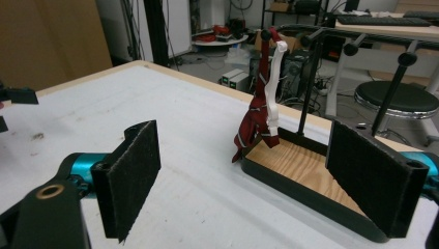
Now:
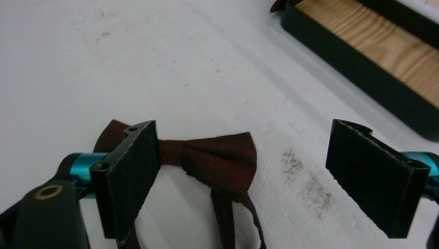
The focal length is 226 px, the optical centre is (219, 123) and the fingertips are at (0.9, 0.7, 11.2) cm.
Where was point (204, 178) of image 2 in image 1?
out of view
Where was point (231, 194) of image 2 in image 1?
out of view
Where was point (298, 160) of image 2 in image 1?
out of view
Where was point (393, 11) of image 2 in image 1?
[314, 146]
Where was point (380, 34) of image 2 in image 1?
[312, 163]
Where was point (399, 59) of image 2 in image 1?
[331, 179]
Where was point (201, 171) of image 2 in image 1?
out of view
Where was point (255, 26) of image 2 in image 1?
[223, 175]
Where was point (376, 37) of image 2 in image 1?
[310, 166]
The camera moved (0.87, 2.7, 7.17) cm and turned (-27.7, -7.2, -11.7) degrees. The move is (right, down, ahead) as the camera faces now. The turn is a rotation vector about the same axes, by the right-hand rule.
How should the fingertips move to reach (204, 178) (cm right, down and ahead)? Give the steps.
Match in image 1: out of view, so can't triangulate
Estimated depth ≈ 15.0 cm
Right of the camera = (x - centre x) × depth / focal length = (204 - 219) × 15.0 / 226 = -1.0 cm
Down from the camera = (y - centre y) × depth / focal length = (178 - 123) × 15.0 / 226 = 3.7 cm
From the fingertips = (right, down, depth) - fingertips = (-1.0, 3.7, 15.0) - (0.9, 0.7, 11.2) = (-1.9, 3.0, 3.8) cm
Between the fingers? no
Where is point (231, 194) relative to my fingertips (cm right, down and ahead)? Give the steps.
Match in image 1: out of view, so can't triangulate
Estimated depth ≈ 14.2 cm
Right of the camera = (x - centre x) × depth / focal length = (231 - 219) × 14.2 / 226 = 0.8 cm
Down from the camera = (y - centre y) × depth / focal length = (194 - 123) × 14.2 / 226 = 4.5 cm
From the fingertips = (right, down, depth) - fingertips = (0.8, 4.5, 14.2) - (0.9, 0.7, 11.2) = (-0.1, 3.8, 3.0) cm
Between the fingers? no
